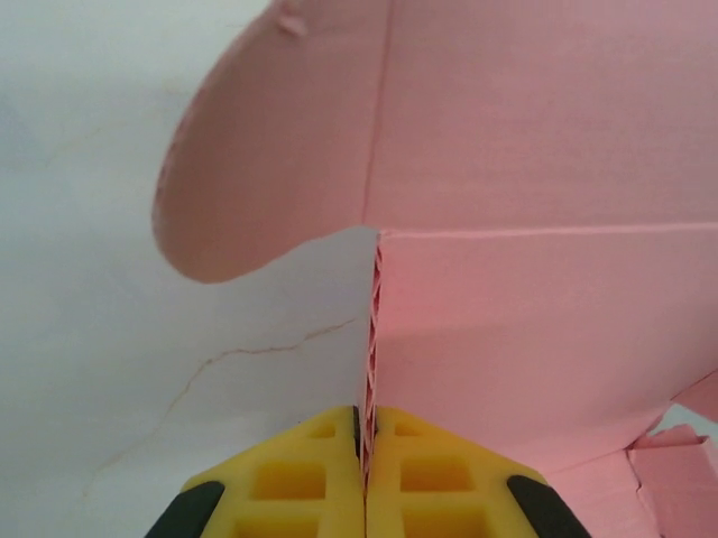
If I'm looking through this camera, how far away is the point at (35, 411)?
17.0 cm
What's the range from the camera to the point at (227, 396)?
18.6 cm
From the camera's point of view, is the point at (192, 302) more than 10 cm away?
yes
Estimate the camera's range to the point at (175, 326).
19.5 cm
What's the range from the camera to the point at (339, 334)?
20.7 cm
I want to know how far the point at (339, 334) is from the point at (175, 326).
7.3 cm
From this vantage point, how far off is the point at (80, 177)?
21.9 cm
